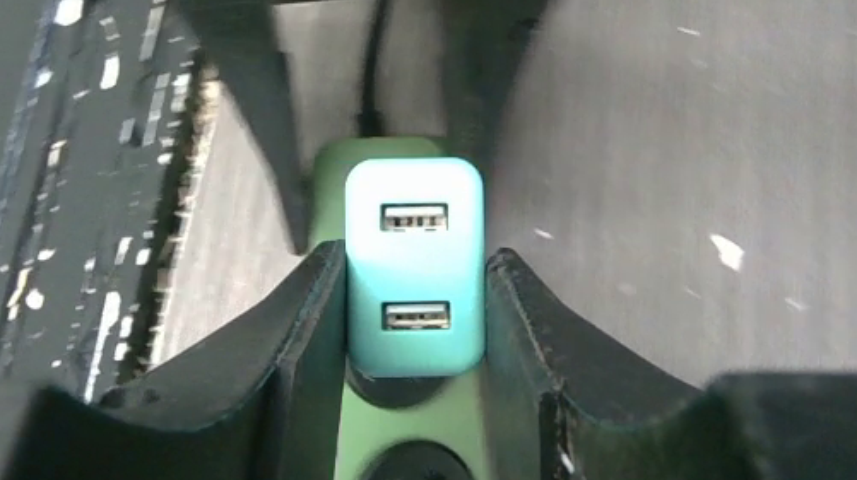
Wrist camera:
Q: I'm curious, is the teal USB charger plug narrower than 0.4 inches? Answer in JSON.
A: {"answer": false}
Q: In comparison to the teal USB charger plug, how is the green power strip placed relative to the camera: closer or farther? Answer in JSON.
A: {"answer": "farther"}
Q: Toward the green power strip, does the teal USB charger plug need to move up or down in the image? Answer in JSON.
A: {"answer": "down"}
